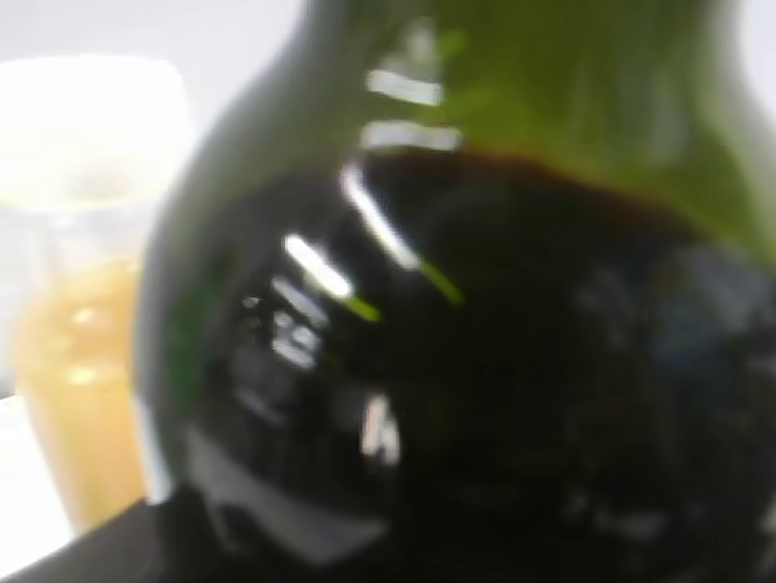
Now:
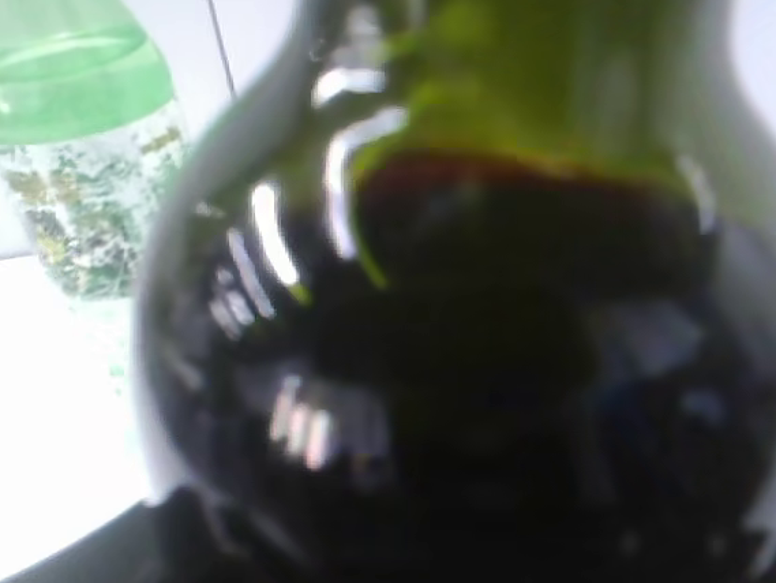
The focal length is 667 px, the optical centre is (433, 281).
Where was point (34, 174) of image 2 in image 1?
out of view
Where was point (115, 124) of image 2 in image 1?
out of view
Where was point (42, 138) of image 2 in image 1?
out of view
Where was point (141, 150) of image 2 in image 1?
out of view
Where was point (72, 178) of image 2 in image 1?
out of view
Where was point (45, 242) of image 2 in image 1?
out of view
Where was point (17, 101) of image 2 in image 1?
out of view
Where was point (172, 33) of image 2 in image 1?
out of view
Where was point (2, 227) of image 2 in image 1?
out of view
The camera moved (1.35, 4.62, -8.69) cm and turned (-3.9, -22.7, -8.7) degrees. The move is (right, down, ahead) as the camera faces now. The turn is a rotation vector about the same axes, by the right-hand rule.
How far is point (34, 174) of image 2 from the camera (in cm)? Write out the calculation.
Match in image 1: out of view, so can't triangulate
Estimated depth ≈ 22.1 cm
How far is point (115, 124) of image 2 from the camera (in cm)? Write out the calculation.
Match in image 1: out of view, so can't triangulate
Estimated depth ≈ 22.6 cm
